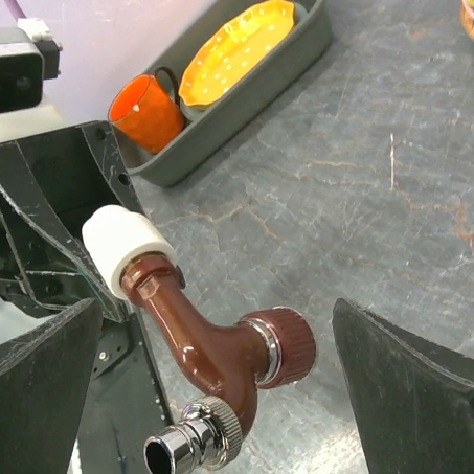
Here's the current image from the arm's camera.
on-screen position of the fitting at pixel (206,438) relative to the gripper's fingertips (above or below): below
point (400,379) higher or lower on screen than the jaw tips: lower
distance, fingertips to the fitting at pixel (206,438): 43 millimetres
